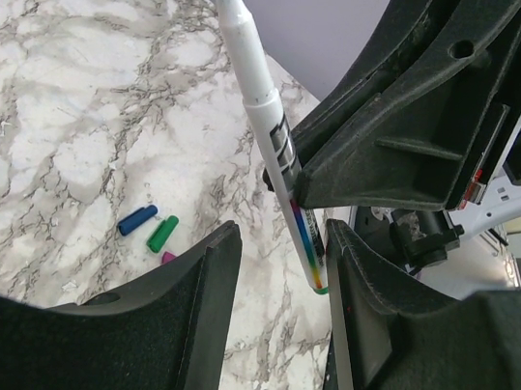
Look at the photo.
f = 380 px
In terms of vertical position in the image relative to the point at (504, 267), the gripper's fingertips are further up.
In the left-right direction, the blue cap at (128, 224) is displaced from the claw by 0.15 m to the left.
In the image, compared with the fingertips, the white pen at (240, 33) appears higher.
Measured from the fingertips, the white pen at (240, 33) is 0.08 m away.
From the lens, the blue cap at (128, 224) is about 0.34 m away.
